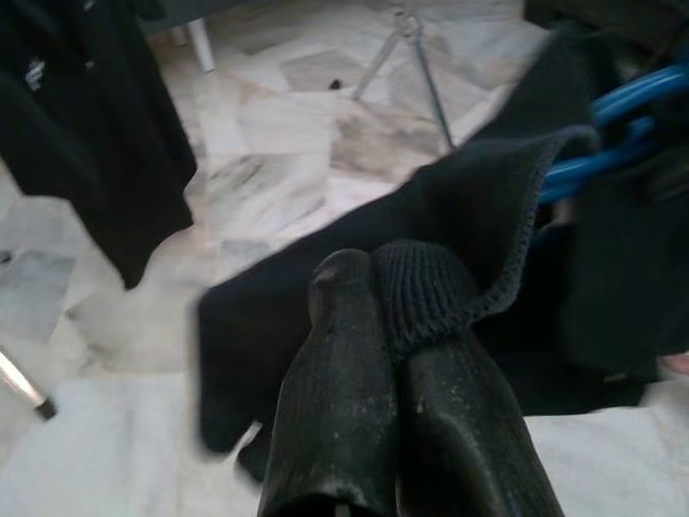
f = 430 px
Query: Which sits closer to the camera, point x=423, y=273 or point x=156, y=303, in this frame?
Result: point x=423, y=273
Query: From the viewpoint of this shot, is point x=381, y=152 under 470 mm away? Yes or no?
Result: no
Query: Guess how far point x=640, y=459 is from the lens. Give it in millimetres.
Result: 711 mm
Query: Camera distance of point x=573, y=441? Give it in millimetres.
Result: 731 mm
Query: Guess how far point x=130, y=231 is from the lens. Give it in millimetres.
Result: 809 mm
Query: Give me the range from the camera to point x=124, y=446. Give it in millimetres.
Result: 750 mm
